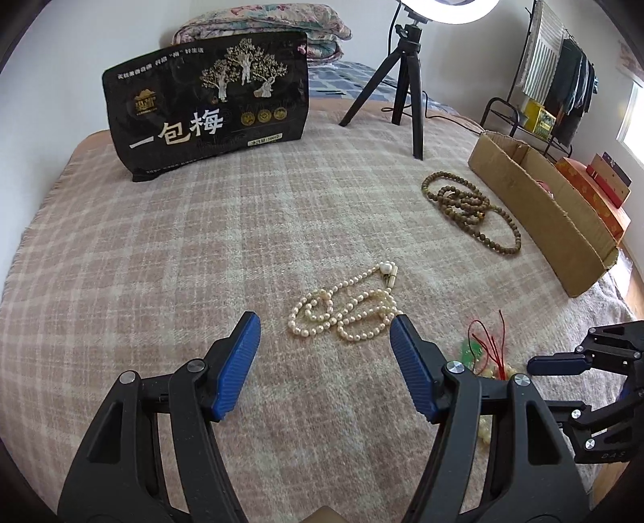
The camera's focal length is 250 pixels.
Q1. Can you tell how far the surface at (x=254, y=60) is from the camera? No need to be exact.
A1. 20cm.

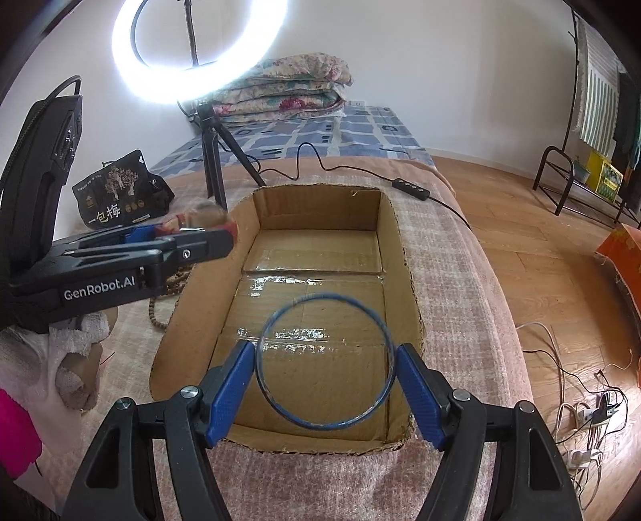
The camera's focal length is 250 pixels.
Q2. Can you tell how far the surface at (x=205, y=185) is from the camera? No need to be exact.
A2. 46cm.

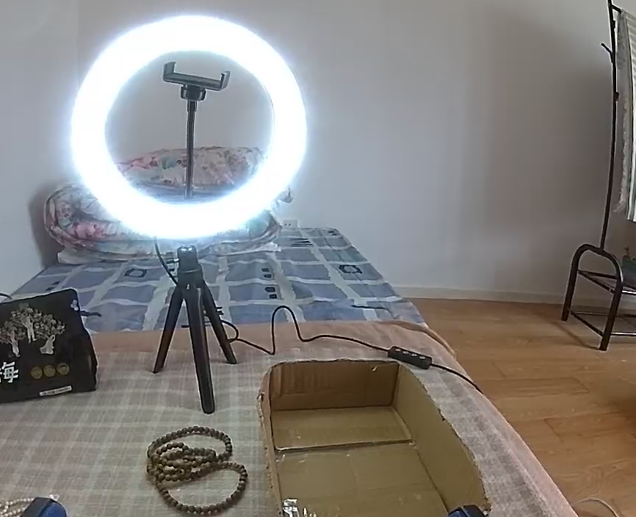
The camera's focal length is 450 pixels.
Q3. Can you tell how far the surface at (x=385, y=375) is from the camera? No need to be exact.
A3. 52cm.

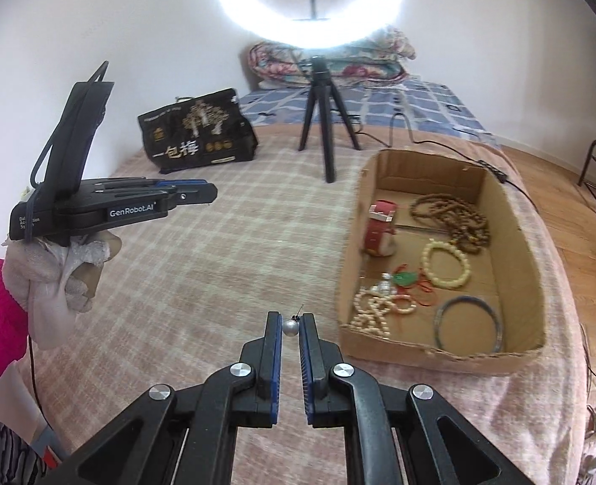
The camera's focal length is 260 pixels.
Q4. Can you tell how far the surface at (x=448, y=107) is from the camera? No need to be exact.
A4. 77cm.

